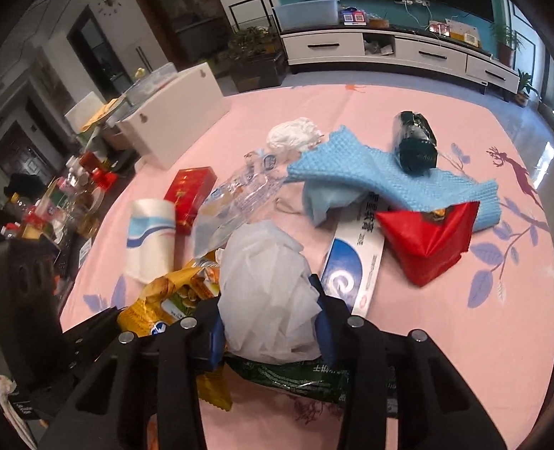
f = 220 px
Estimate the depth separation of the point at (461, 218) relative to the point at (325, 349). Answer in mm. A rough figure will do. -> Along the viewing axis, the point at (461, 218) lies beyond the point at (325, 349) by 37 millimeters.
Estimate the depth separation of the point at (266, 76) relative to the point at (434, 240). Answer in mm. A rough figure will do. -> Along the viewing axis, the point at (266, 76) lies beyond the point at (434, 240) by 1247 millimeters.
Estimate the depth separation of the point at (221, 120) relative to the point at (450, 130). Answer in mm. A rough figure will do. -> Along the viewing axis, the point at (221, 120) lies beyond the point at (450, 130) by 154 millimeters.
